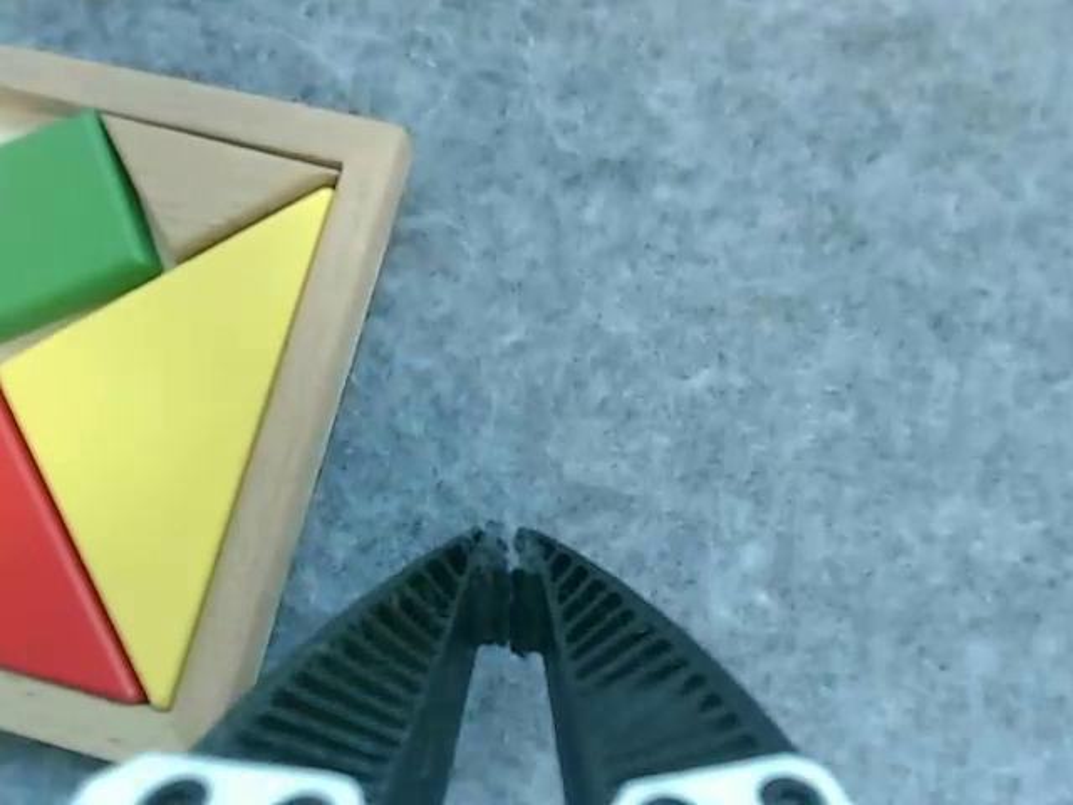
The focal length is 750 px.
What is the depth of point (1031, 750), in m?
0.129
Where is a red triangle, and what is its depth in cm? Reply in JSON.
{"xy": [57, 636], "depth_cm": 12.6}
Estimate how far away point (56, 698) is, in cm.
12.5
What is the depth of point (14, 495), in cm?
13.1
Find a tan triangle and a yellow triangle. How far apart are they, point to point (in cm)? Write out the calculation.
Tan triangle: at (203, 188), depth ≈ 14.2 cm
Yellow triangle: at (139, 403), depth ≈ 13.3 cm
Difference in the image plane ≈ 4.1 cm
Depth difference = 14.2 - 13.3 = 0.9 cm
Distance = √(difference in the image plane² + depth difference²) = √(4.1² + 0.9²) = 4.2 cm
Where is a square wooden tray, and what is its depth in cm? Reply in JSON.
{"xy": [42, 84], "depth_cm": 14.8}
